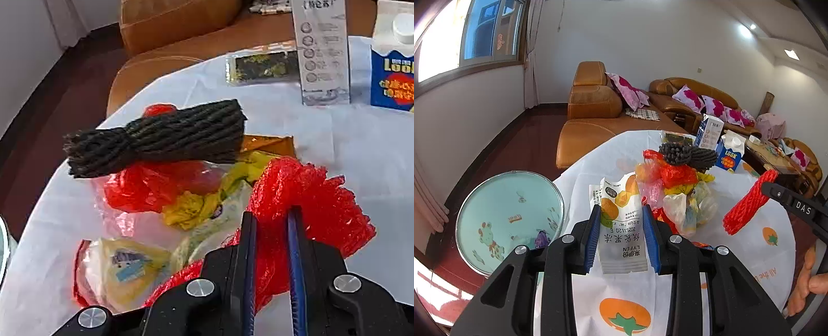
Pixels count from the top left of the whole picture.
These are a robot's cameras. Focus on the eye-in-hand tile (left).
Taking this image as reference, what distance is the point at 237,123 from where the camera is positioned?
0.23 metres

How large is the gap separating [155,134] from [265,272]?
12.9 cm

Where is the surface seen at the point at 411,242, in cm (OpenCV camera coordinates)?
(14.5, 5.8, 22.0)

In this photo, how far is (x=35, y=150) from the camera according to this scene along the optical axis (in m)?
1.78

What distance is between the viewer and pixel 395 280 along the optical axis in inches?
8.02

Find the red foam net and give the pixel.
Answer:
(304, 201)

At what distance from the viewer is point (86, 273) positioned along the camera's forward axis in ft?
0.71

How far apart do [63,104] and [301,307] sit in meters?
2.27

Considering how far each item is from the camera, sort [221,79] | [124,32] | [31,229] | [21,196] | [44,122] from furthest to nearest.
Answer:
[44,122] > [21,196] > [124,32] > [221,79] > [31,229]

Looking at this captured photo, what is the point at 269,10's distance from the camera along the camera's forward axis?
4.025 ft

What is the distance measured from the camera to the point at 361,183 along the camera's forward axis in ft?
0.90

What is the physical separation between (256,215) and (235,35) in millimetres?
1096

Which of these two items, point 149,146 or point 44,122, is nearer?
point 149,146

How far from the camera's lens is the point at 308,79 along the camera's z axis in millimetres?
352

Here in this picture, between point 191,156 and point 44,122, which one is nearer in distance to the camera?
point 191,156

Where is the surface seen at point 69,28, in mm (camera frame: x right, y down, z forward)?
(-1074, -1004, 2343)

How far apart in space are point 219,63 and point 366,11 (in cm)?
88.3

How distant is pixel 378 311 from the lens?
65 mm
